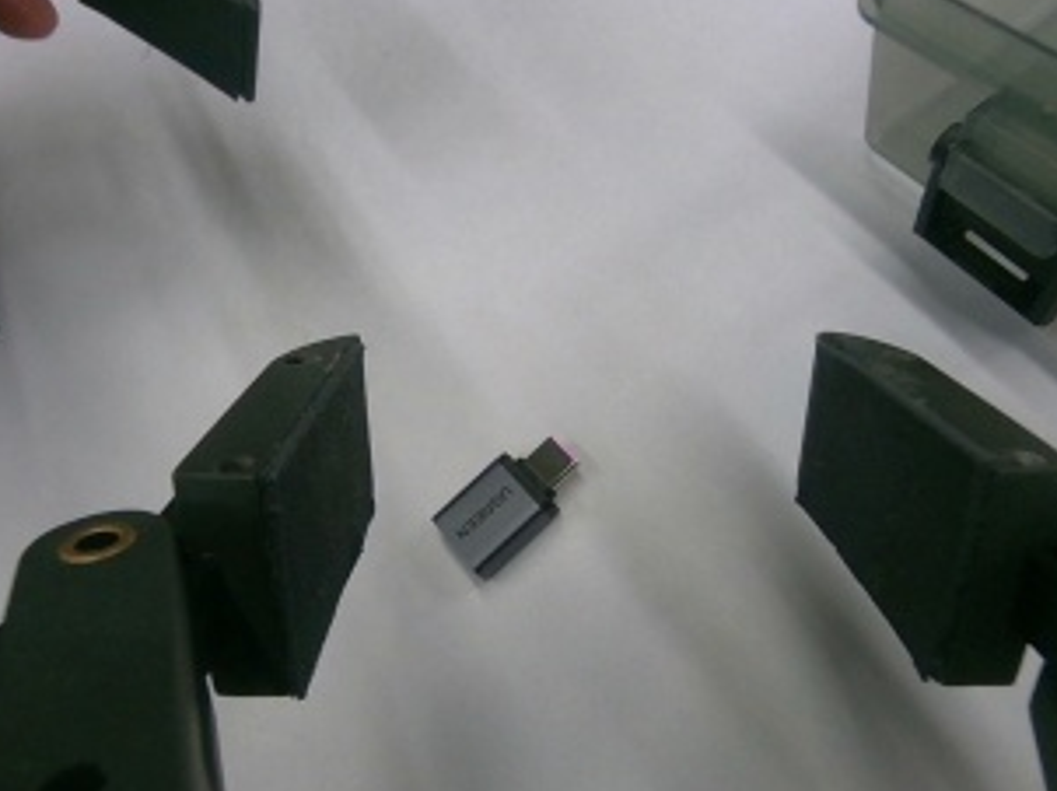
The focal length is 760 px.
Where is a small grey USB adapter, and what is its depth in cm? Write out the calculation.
Pixel: (495, 516)
Opposite edges: (456, 552), (564, 452)
Apparent size = √((564 - 456)² + (552 - 452)²) = 147 px
Physical size ≈ 2.6 cm
Distance from the camera = focal length × physical size / apparent size = 760 × 2.6 / 147 = 13.4 cm
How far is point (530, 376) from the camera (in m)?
0.150
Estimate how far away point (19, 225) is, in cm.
22.3
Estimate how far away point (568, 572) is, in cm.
13.2
